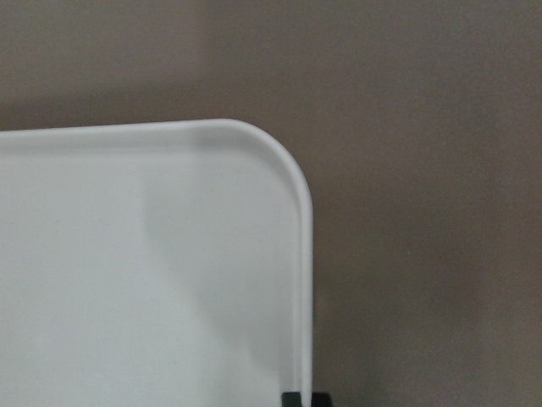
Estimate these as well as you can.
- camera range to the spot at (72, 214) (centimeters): 18.8
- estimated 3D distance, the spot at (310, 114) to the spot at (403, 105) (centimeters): 4.0
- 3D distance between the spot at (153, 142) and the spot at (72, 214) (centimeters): 5.4
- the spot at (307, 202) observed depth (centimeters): 17.7
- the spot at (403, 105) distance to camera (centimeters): 16.4
